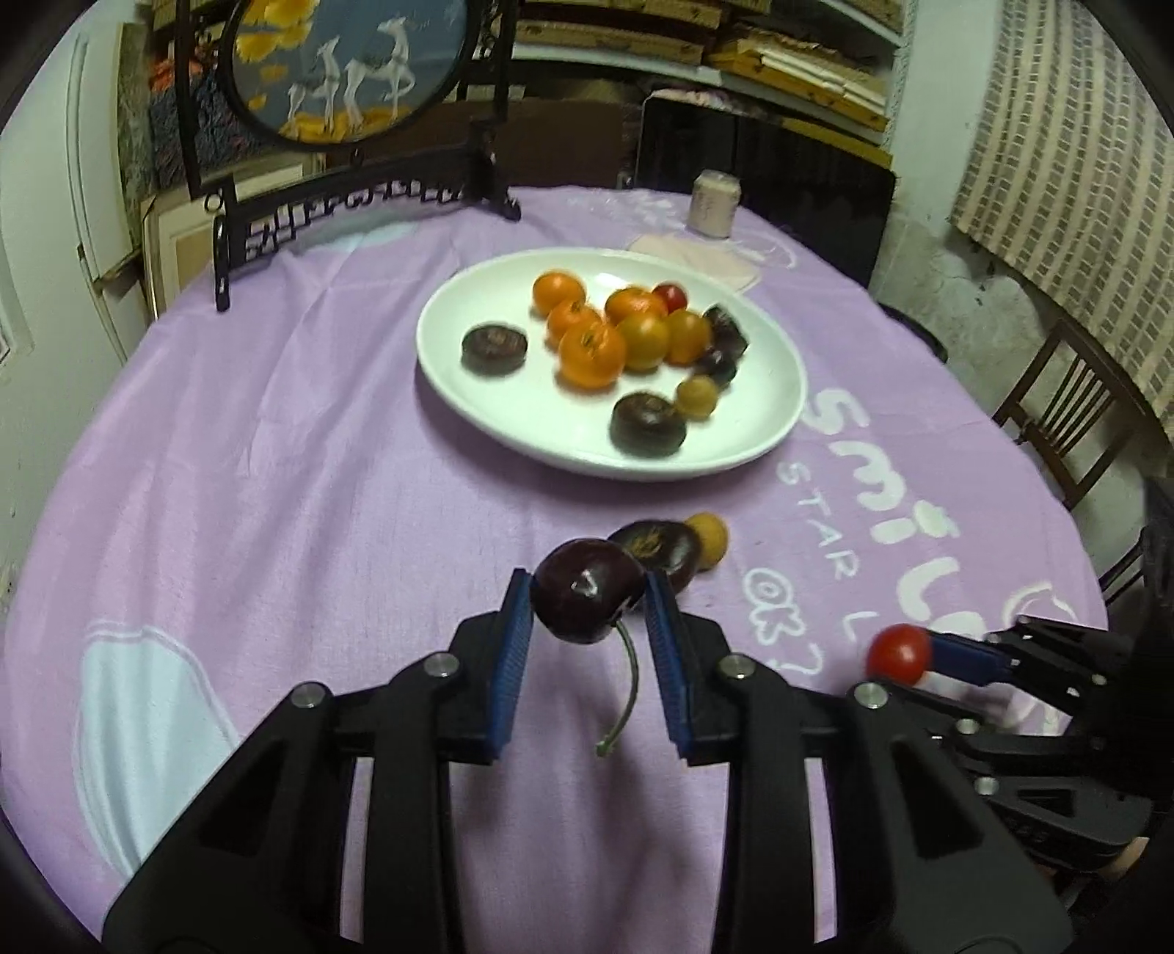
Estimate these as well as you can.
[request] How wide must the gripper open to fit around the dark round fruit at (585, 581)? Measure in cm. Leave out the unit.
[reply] 2.8
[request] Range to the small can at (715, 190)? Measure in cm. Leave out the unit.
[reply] 49.9
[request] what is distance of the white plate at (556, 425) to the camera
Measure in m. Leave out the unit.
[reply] 0.250
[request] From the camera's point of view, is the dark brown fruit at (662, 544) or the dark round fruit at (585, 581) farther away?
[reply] dark brown fruit
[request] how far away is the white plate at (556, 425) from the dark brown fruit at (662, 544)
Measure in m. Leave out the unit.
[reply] 0.100
